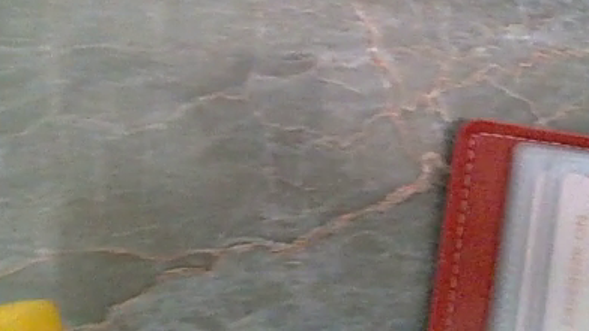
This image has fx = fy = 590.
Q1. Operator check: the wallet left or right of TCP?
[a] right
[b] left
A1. a

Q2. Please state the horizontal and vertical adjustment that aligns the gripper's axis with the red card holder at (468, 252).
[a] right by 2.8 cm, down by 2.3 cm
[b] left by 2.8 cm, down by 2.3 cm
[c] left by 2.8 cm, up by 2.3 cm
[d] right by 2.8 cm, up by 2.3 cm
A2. a

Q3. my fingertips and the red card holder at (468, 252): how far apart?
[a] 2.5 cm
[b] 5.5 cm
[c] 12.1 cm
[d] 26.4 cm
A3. b

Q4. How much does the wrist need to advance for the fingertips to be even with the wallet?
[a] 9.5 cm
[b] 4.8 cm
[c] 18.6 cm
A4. b

